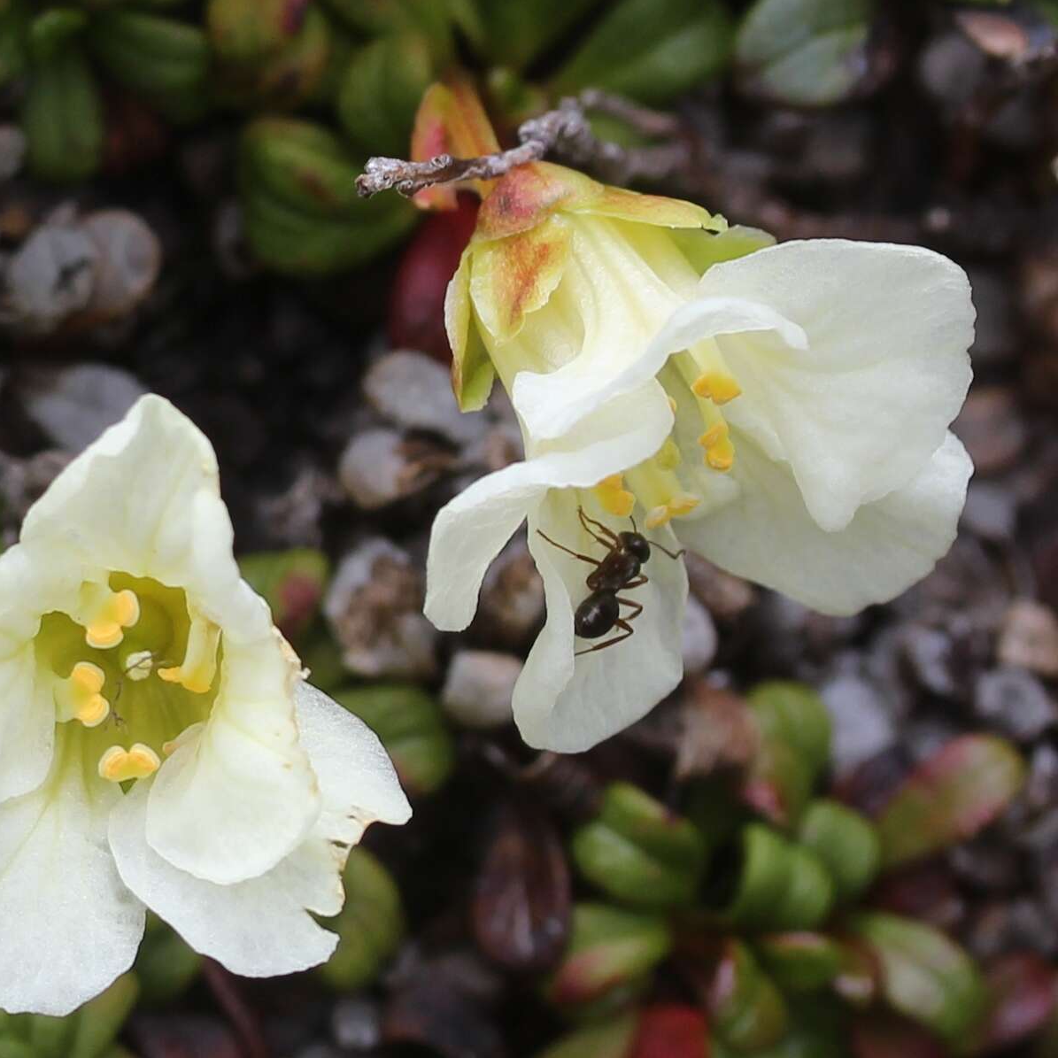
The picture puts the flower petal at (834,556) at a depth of 82 mm.
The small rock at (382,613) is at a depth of 90 mm.
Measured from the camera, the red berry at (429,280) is 94 mm away.
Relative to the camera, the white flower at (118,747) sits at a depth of 77 mm.
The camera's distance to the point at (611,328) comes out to 77 mm.
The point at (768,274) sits 75 mm from the camera.
